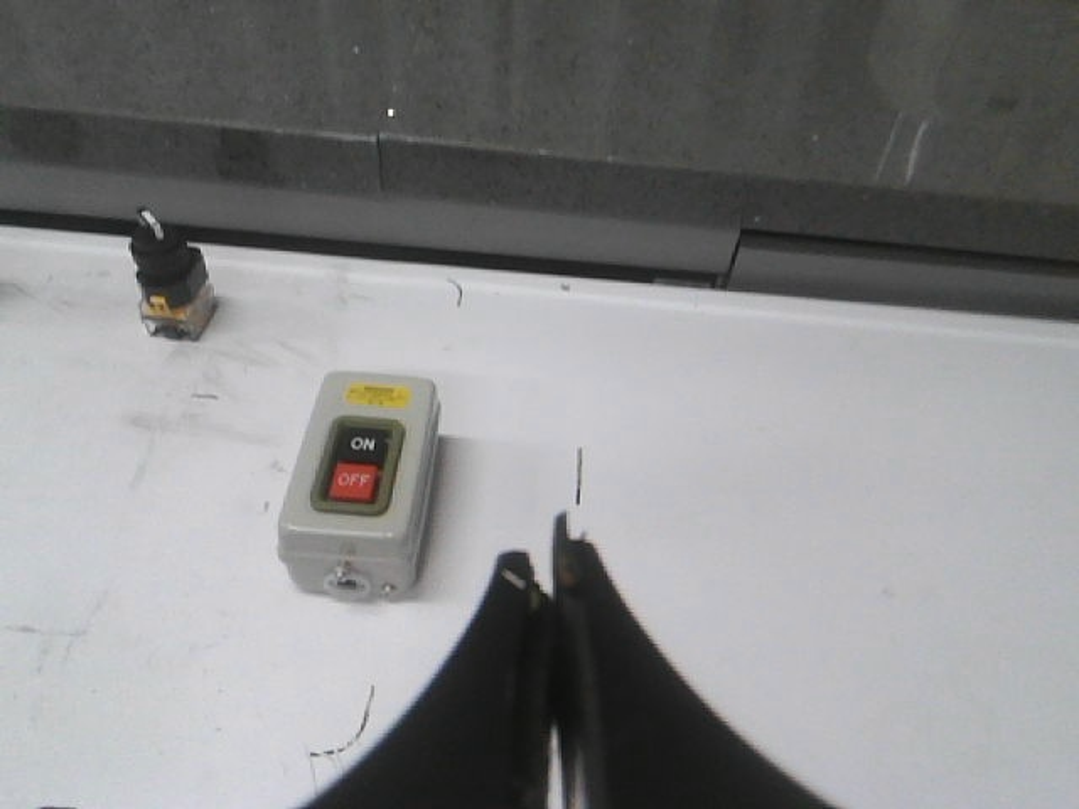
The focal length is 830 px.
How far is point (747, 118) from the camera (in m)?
0.522
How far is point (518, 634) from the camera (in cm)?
8.8
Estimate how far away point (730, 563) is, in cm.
40.4
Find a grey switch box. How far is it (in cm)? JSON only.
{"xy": [354, 513], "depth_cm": 34.7}
